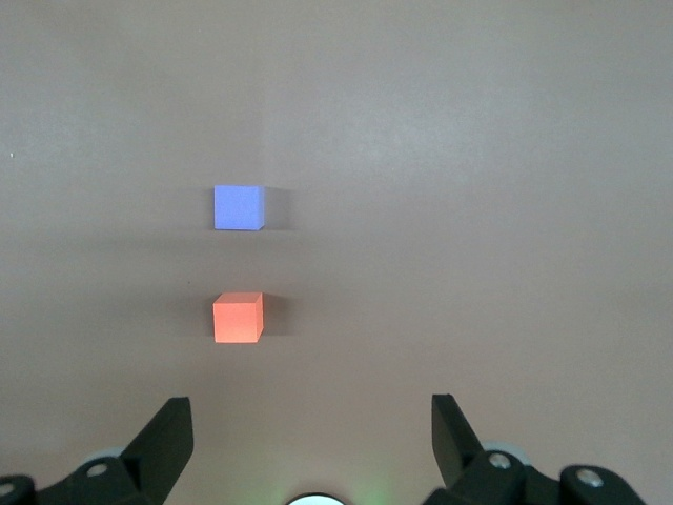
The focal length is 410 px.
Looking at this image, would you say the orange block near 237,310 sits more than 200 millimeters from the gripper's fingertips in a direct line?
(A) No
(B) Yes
B
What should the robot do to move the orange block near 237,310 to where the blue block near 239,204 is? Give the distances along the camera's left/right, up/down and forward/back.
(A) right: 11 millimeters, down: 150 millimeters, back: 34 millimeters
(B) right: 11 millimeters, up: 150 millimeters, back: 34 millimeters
B
